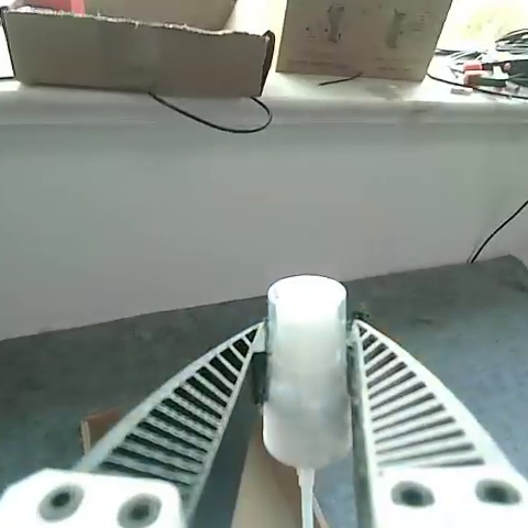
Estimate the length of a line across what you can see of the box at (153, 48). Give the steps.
Actual size: about 17.6 cm
Edges: (9, 48), (272, 48)
Apparent size = 272 - 9 = 263 px
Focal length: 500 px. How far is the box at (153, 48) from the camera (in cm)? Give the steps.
Distance = focal length * actual size / apparent size = 500 * 17.6 / 263 = 33.5 cm
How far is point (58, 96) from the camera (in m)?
0.35
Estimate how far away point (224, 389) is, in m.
0.11
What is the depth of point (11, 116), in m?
0.36
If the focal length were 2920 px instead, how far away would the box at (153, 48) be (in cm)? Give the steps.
Distance = focal length * actual size / apparent size = 2920 * 17.6 / 263 = 195.4 cm
